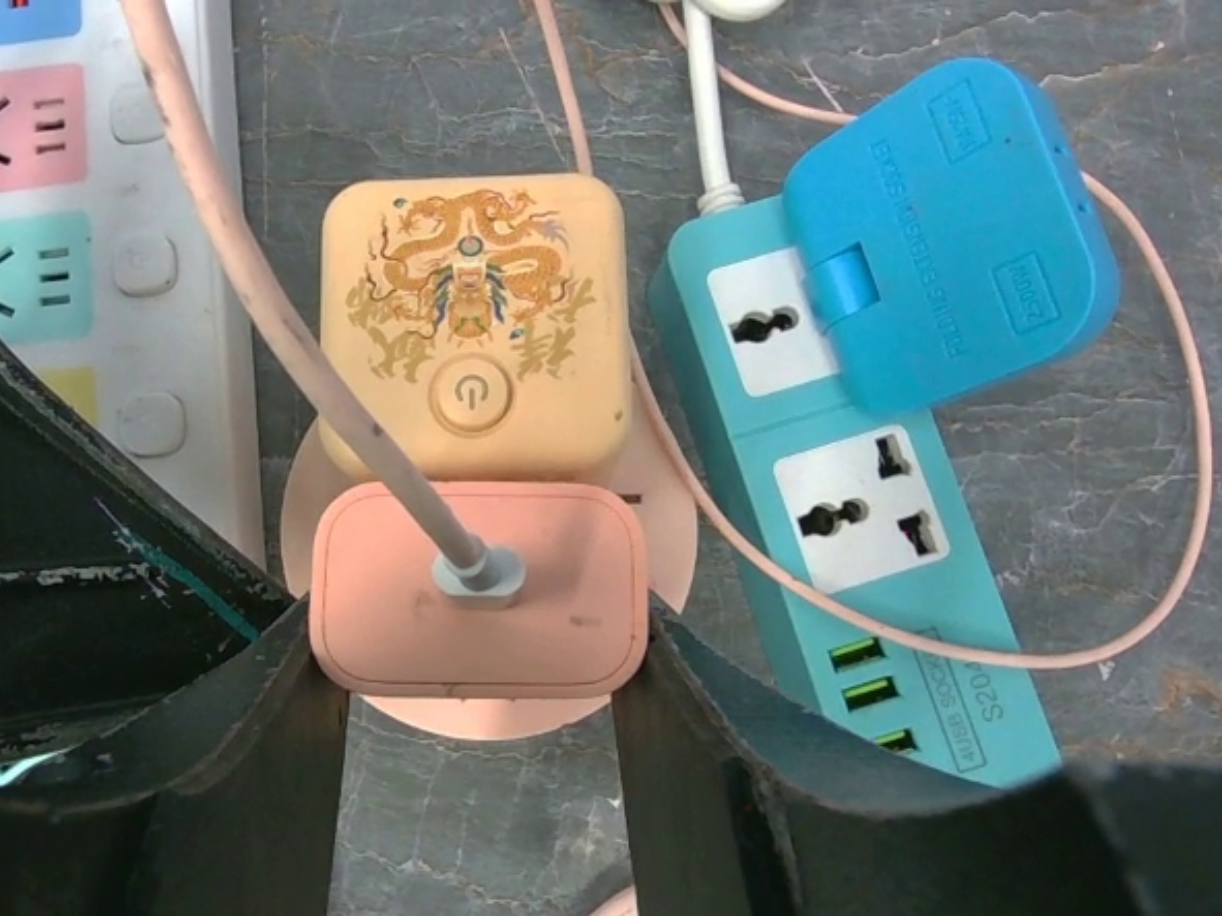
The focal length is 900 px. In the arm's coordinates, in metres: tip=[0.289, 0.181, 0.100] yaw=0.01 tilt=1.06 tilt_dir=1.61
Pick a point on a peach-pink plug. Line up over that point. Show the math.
Peach-pink plug: pixel (478, 590)
Where the gripper would land: (482, 599)
Offset right in the picture ~ 0.002 m
Offset up in the picture ~ -0.001 m
Picture right, in the arm's axes = (cos(yaw), sin(yaw)) = (cos(0.01), sin(0.01)) = (1.000, 0.010)
Picture up, in the arm's axes = (-sin(yaw), cos(yaw)) = (-0.010, 1.000)
Move = offset right * picture right + offset up * picture up = 0.002 * (1.000, 0.010) + (-0.001) * (-0.010, 1.000) = (0.002, -0.001) m
Target = tip + move = (0.289, 0.181) + (0.002, -0.001) = (0.291, 0.180) m
Length of the move = sqrt(0.002**2 + (-0.001)**2) = 0.002 m
Lined up before the move (within 0.02 m)? 0.002 < 0.02, so yes
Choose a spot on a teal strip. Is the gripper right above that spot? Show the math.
Teal strip: pixel (861, 538)
Where the gripper would land: (482, 599)
Offset right in the picture ~ 0.085 m
Offset up in the picture ~ 0.018 m
Picture right, in the arm's axes = (cos(yaw), sin(yaw)) = (cos(0.01), sin(0.01)) = (1.000, 0.010)
Picture up, in the arm's axes = (-sin(yaw), cos(yaw)) = (-0.010, 1.000)
Move = offset right * picture right + offset up * picture up = 0.085 * (1.000, 0.010) + 0.018 * (-0.010, 1.000) = (0.085, 0.019) m
Target = tip + move = (0.289, 0.181) + (0.085, 0.019) = (0.374, 0.200) m
Length of the move = sqrt(0.085**2 + 0.019**2) = 0.087 m
Lined up (within 0.02 m)? 0.087 >= 0.02, so no
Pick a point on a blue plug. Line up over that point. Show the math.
Blue plug: pixel (943, 228)
Where the gripper would land: (482, 599)
Offset right in the picture ~ 0.094 m
Offset up in the picture ~ 0.077 m
Picture right, in the arm's axes = (cos(yaw), sin(yaw)) = (cos(0.01), sin(0.01)) = (1.000, 0.010)
Picture up, in the arm's axes = (-sin(yaw), cos(yaw)) = (-0.010, 1.000)
Move = offset right * picture right + offset up * picture up = 0.094 * (1.000, 0.010) + 0.077 * (-0.010, 1.000) = (0.093, 0.078) m
Target = tip + move = (0.289, 0.181) + (0.093, 0.078) = (0.382, 0.259) m
Length of the move = sqrt(0.093**2 + 0.078**2) = 0.121 m
Lined up before the move (within 0.02 m)? 0.121 >= 0.02, so no
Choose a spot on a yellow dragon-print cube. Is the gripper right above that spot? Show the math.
Yellow dragon-print cube: pixel (468, 311)
Where the gripper would land: (482, 599)
Offset right in the picture ~ -0.002 m
Offset up in the picture ~ 0.052 m
Picture right, in the arm's axes = (cos(yaw), sin(yaw)) = (cos(0.01), sin(0.01)) = (1.000, 0.010)
Picture up, in the arm's axes = (-sin(yaw), cos(yaw)) = (-0.010, 1.000)
Move = offset right * picture right + offset up * picture up = -0.002 * (1.000, 0.010) + 0.052 * (-0.010, 1.000) = (-0.003, 0.052) m
Target = tip + move = (0.289, 0.181) + (-0.003, 0.052) = (0.286, 0.233) m
Length of the move = sqrt((-0.003)**2 + 0.052**2) = 0.052 m
Lined up (within 0.02 m)? 0.052 >= 0.02, so no
